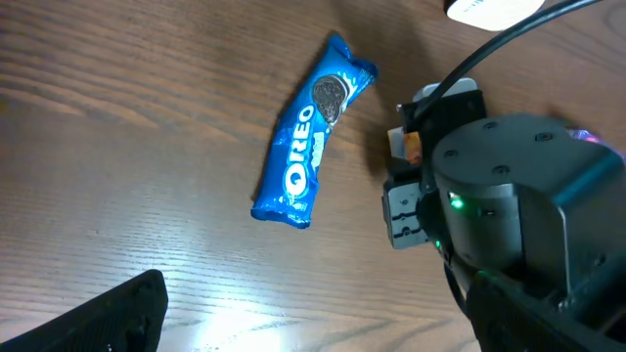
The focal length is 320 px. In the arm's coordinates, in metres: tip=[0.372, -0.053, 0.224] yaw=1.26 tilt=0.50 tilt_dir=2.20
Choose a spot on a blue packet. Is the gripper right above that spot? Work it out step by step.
Blue packet: at (342, 76)
Where the gripper would land: (242, 197)
Error right in the picture ≈ 0.090 m
Error up in the picture ≈ 0.117 m
Picture right, in the arm's axes = (cos(yaw), sin(yaw)) = (cos(1.26), sin(1.26)) = (0.306, 0.952)
Picture up, in the arm's axes = (-sin(yaw), cos(yaw)) = (-0.952, 0.306)
Move = error right × picture right + error up × picture up = 0.090 × (0.306, 0.952) + 0.117 × (-0.952, 0.306) = (-0.084, 0.121) m
New position = tip + move = (0.372, -0.053) + (-0.084, 0.121) = (0.288, 0.068) m
Distance to move = √((-0.084)² + 0.121²) = 0.147 m
Lined up (within 0.02 m)? 0.147 ≥ 0.02, so no
